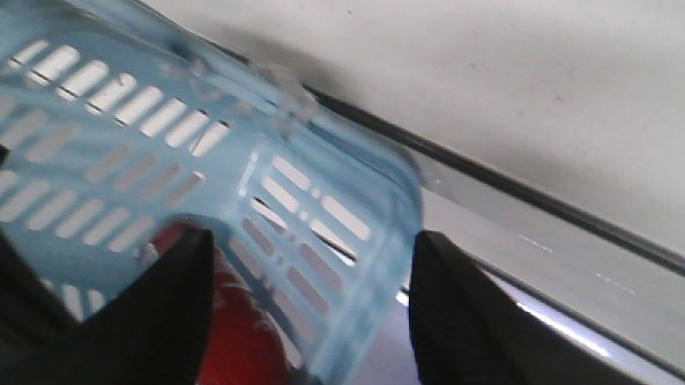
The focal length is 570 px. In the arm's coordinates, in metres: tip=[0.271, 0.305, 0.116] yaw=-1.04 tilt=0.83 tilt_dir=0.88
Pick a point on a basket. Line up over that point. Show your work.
Basket: at (132, 127)
Where the gripper would land: (441, 329)
Error right in the image ≈ -0.155 m
Error up in the image ≈ 0.105 m
Image right, in the arm's axes = (cos(yaw), sin(yaw)) = (cos(-1.04), sin(-1.04)) = (0.506, -0.862)
Image up, in the arm's axes = (-sin(yaw), cos(yaw)) = (0.862, 0.506)
Move = error right · image right + error up · image up = -0.155 · (0.506, -0.862) + 0.105 · (0.862, 0.506) = (0.012, 0.187) m
New position = tip + move = (0.271, 0.305) + (0.012, 0.187) = (0.283, 0.492) m
Length of the move = √(0.012² + 0.187²) = 0.187 m
Lined up before moving (within 0.02 m)? 0.187 ≥ 0.02, so no
